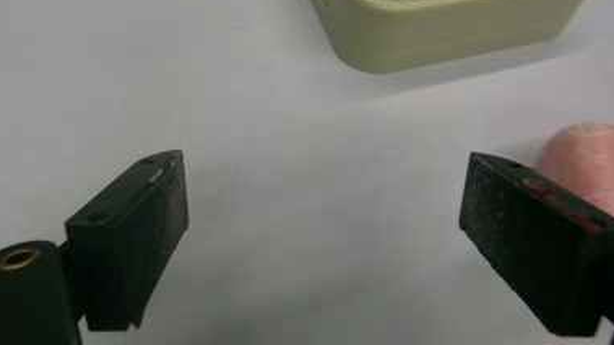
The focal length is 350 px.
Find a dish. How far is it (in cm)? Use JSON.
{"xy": [449, 12], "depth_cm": 14.0}
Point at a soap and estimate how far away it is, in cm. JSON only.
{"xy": [590, 150], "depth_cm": 10.9}
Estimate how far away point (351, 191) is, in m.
0.131
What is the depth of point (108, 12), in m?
0.178
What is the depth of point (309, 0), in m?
0.185
